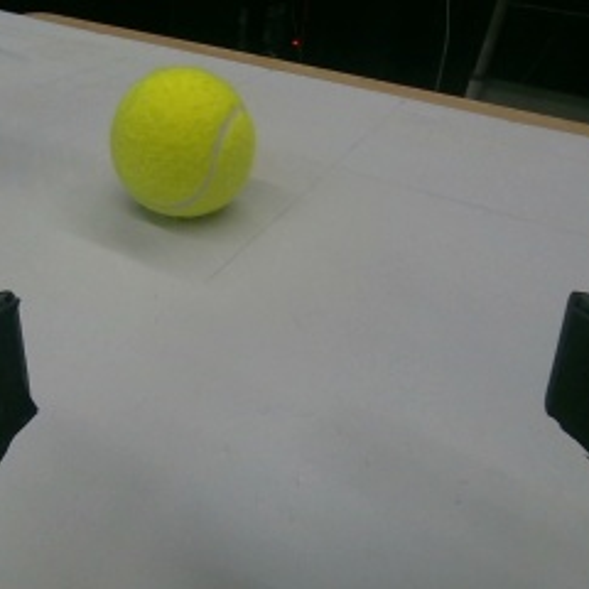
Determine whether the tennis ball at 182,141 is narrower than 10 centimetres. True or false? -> True
